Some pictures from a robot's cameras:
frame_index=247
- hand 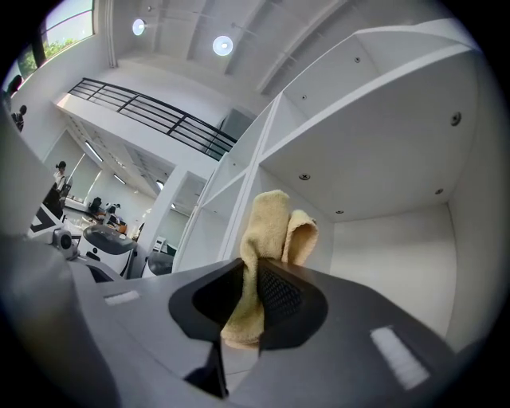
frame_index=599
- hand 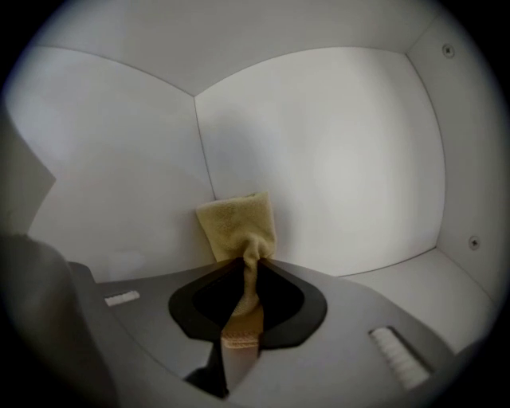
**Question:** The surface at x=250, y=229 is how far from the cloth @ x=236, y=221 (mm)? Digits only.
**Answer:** 13

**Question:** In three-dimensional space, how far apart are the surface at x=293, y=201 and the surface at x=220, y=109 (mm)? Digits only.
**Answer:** 125

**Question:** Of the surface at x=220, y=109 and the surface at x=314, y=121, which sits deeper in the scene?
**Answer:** surface at x=220, y=109

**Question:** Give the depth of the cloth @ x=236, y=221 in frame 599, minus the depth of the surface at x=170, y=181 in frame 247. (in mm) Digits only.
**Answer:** -1570

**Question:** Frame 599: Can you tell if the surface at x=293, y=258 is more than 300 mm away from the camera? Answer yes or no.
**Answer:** no

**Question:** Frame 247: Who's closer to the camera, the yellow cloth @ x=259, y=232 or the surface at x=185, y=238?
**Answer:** yellow cloth @ x=259, y=232

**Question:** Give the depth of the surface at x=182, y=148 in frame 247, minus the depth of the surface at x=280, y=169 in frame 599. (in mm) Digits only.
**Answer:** 1767

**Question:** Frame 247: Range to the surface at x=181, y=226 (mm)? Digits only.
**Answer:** 5289

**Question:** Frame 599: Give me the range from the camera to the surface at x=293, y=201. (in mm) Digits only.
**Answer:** 113

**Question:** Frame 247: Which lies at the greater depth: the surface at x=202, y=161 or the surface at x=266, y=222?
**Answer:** surface at x=202, y=161

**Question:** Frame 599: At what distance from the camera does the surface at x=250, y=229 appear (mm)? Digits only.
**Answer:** 95

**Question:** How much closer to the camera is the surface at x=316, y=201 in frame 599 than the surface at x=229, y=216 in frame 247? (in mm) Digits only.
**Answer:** 380

